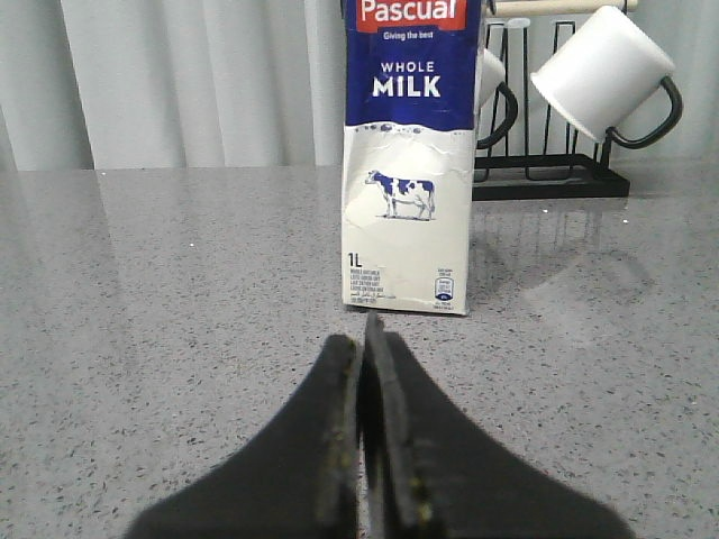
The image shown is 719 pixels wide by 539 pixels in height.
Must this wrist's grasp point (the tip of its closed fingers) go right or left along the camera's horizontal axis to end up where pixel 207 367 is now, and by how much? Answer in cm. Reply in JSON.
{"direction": "left", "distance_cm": 8.0}

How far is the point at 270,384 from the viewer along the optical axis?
27.5 centimetres

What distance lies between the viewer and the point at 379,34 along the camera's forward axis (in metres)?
0.281

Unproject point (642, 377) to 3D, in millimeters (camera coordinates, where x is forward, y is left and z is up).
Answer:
(270, -136, -63)

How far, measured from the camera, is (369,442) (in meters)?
0.109

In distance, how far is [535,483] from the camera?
0.061m

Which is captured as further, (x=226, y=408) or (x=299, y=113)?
(x=299, y=113)

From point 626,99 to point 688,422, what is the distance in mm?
324

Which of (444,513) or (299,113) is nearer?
(444,513)

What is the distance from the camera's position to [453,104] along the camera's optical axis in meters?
0.281

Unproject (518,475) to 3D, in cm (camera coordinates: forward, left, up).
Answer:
(6.3, -1.8, -2.6)

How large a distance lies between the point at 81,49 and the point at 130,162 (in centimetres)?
14.1

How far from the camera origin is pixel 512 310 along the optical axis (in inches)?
13.21

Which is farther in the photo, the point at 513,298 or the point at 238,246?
the point at 238,246

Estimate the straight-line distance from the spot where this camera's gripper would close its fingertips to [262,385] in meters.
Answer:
0.169

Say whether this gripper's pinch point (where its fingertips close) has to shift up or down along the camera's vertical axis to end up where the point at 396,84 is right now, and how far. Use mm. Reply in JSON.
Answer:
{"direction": "up", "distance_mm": 117}

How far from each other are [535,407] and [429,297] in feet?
0.306

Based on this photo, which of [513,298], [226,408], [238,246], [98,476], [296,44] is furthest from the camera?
[296,44]

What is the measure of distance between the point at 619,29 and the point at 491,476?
1.597ft

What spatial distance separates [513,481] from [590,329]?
0.904ft

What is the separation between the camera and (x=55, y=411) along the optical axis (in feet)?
0.858

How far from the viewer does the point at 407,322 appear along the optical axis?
1.064 feet

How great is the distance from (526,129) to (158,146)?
45.2 cm

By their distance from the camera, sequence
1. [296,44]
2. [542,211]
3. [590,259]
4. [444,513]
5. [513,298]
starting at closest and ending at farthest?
[444,513] → [513,298] → [590,259] → [542,211] → [296,44]

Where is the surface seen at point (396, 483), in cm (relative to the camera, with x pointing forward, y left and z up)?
(6.4, -0.4, -2.7)

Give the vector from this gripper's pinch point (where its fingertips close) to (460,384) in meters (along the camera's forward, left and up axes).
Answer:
(0.152, -0.049, -0.034)

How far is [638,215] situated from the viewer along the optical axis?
49.0 cm
